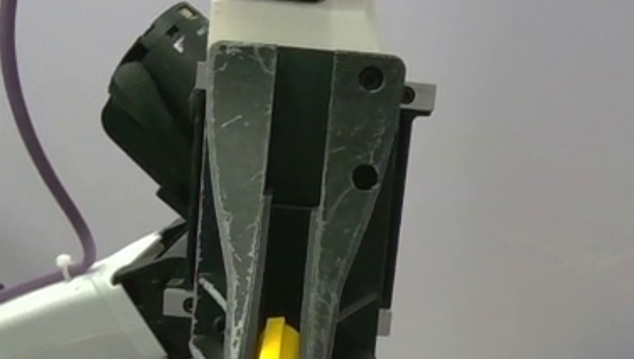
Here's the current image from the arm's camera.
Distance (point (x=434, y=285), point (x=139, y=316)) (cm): 45.8
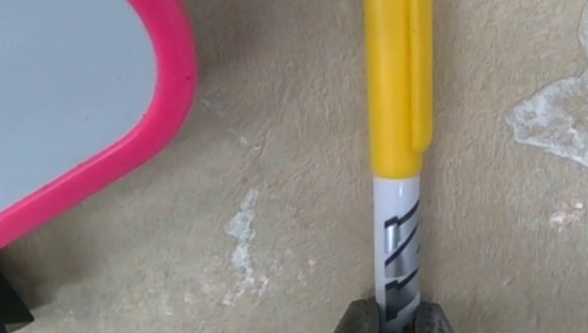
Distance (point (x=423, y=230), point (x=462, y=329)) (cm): 2.7
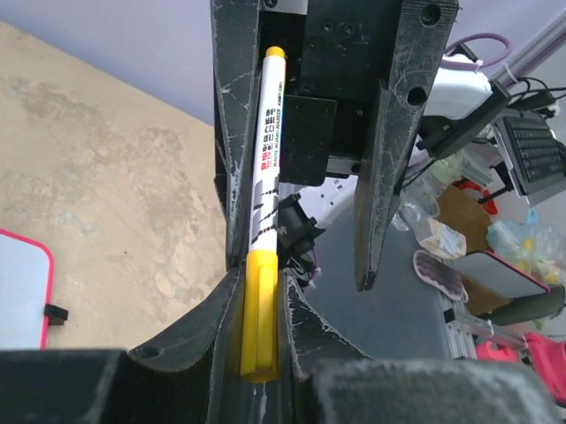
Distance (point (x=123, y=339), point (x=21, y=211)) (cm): 22.7
